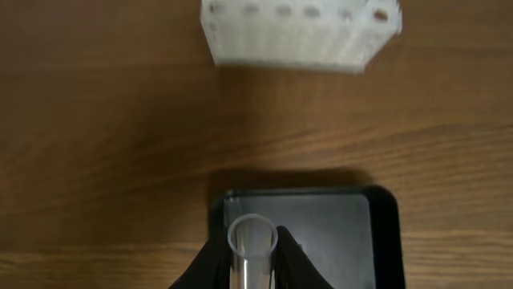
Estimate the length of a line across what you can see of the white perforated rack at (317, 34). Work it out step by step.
Actual span ~ 18.3 cm
Edge pixels: (206, 36), (392, 36)
Apparent span = 392 - 206 = 186 px
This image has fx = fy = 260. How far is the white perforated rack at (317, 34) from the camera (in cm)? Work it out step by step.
Depth = focal length * actual span / apparent span = 260 * 18.3 / 186 = 25.6 cm
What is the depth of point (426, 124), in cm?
31.0
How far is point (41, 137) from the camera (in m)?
0.310
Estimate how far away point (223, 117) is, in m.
0.313
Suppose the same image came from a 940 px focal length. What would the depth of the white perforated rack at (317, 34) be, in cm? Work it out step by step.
Depth = focal length * actual span / apparent span = 940 * 18.3 / 186 = 92.5 cm
